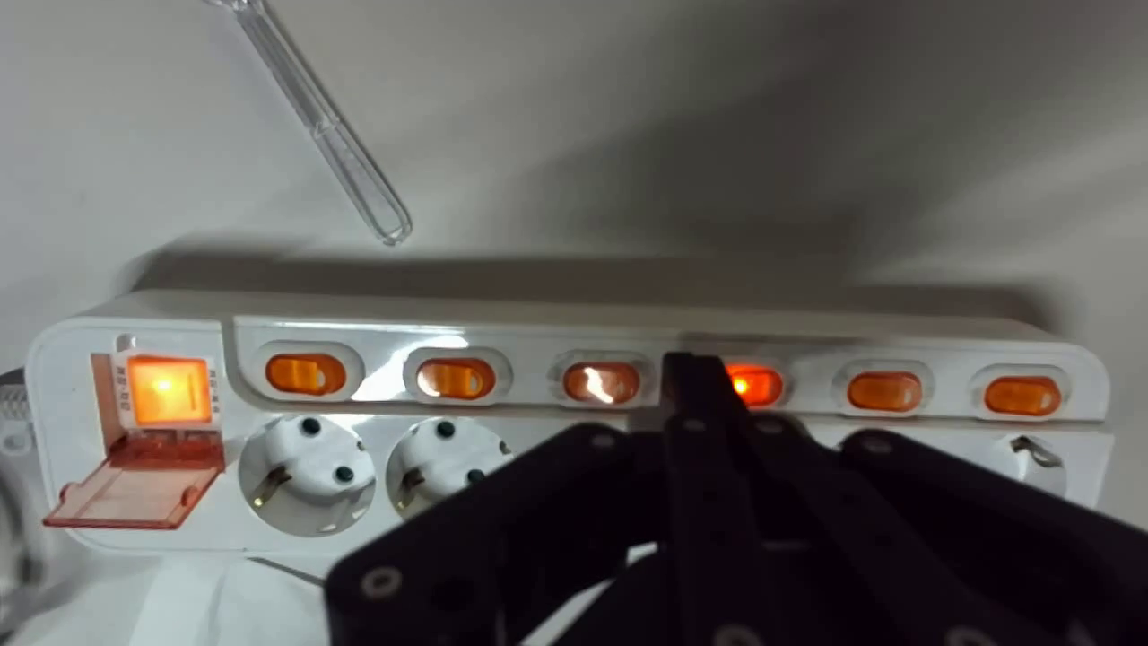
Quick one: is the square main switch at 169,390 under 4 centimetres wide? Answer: Yes
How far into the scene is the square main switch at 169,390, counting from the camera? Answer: Approx. 19 centimetres
